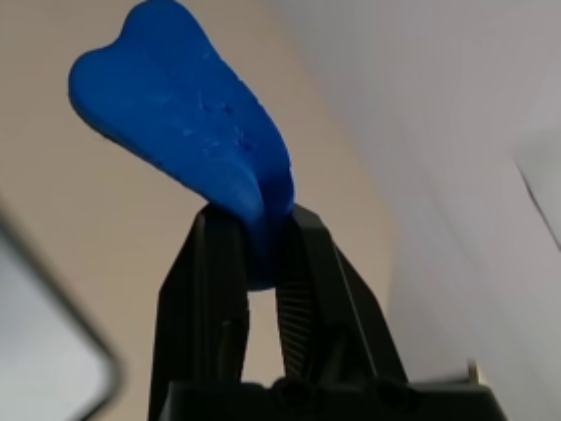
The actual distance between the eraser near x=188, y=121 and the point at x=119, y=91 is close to seventeen millimetres.
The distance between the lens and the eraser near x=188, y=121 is one hundred thirteen millimetres.
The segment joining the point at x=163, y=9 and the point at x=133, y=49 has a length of twelve millimetres.
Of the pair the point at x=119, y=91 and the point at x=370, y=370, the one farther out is the point at x=119, y=91.
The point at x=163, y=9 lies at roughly one hundred thirteen millimetres from the camera.
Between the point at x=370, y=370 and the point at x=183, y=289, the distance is thirty-six millimetres.
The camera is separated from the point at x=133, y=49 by one hundred eleven millimetres.
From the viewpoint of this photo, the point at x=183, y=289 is ninety-three millimetres away.
